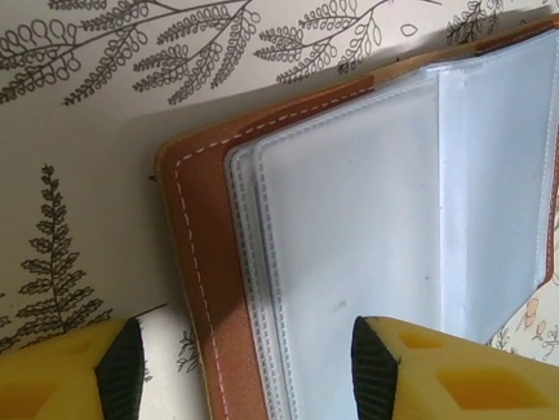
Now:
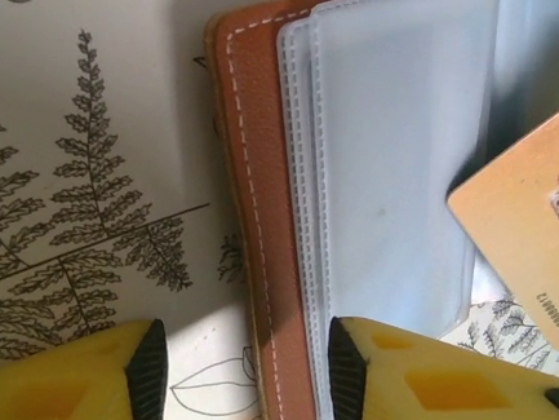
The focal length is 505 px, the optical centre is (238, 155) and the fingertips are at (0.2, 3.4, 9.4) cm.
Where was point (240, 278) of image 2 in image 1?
[197, 368]
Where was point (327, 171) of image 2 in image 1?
[281, 276]
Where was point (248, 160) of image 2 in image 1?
[199, 269]
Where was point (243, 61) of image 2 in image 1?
[193, 181]
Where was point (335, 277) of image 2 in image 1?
[296, 368]
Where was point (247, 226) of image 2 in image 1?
[199, 326]
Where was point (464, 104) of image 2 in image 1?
[416, 198]
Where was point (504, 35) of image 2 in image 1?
[446, 130]
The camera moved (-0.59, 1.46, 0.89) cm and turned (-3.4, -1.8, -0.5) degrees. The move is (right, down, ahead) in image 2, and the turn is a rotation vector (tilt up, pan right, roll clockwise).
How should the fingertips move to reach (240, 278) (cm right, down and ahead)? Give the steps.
Match in image 1: (197, 368)
Lens distortion: small
Without the rotation = (197, 368) rotated by (3.4, 1.8, 0.5) degrees = (212, 333)
Disparity in y = 333 - 278 = 55 px
Pixels from centre = 333 - 155 = 178 px
Depth = (focal length * move down - pixels from centre * move ahead) / disparity = (505 * 1.46 - 178 * 0.89) / 55 = (737.3 - 158.42) / 55 = 578.88 / 55 = 10.5 cm
Right of the camera = (x - centre x) * depth / focal length = (240 - 238) * 10.5 / 505 = 0.0 cm
Down from the camera = (y - centre y) * depth / focal length = (278 - 155) * 10.5 / 505 = 2.6 cm
From the fingertips = (right, down, depth) - fingertips = (0.0, 2.6, 10.5) - (0.2, 3.4, 9.4) = (-0.2, -0.8, 1.1) cm
Would closing now pinch that exact spot? maybe
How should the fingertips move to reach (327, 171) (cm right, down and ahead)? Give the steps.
Match in image 1: (281, 276)
Lens distortion: small
Without the rotation = (281, 276) rotated by (3.4, 1.8, 0.5) degrees = (295, 245)
Disparity in y = 245 - 171 = 74 px
Pixels from centre = 245 - 155 = 90 px
Depth = (focal length * move down - pixels from centre * move ahead) / disparity = (505 * 1.46 - 90 * 0.89) / 74 = (737.3 - 80.1) / 74 = 657.2 / 74 = 8.9 cm
Right of the camera = (x - centre x) * depth / focal length = (327 - 238) * 8.9 / 505 = 1.6 cm
Down from the camera = (y - centre y) * depth / focal length = (171 - 155) * 8.9 / 505 = 0.3 cm
From the fingertips = (right, down, depth) - fingertips = (1.6, 0.3, 8.9) - (0.2, 3.4, 9.4) = (1.4, -3.1, -0.5) cm
Would closing now pinch that exact spot? no
